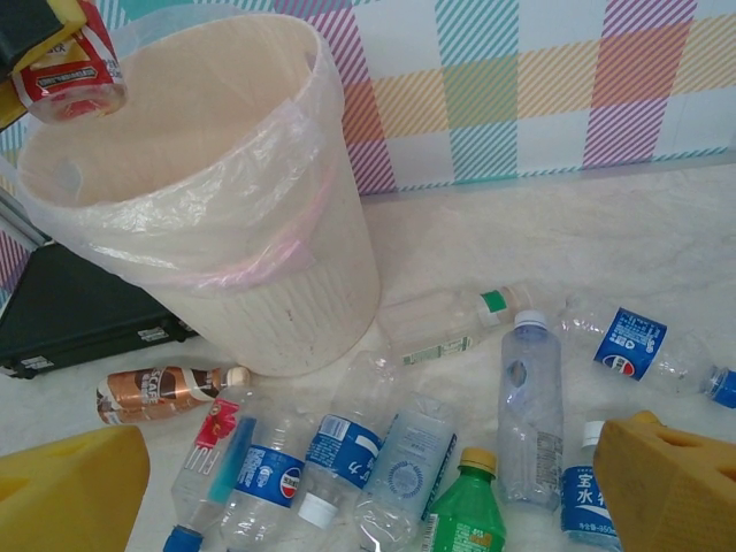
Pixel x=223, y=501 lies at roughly 41.7 centimeters from the camera.
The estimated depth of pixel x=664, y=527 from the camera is 7.4 centimeters.
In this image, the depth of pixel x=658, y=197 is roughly 55.1 centimeters.
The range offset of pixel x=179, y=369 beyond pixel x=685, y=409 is 11.1 centimeters.
